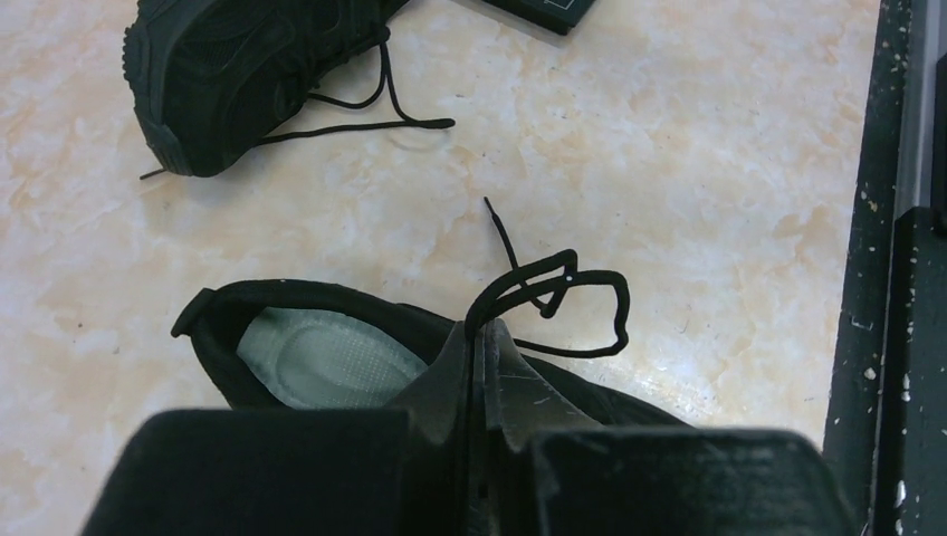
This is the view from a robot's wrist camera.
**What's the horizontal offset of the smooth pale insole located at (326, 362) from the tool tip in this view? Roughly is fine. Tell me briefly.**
About 7 cm left.

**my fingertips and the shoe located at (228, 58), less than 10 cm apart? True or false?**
false

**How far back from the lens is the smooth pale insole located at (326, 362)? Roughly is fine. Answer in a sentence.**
That's 21 cm.

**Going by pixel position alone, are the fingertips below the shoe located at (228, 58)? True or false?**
True.

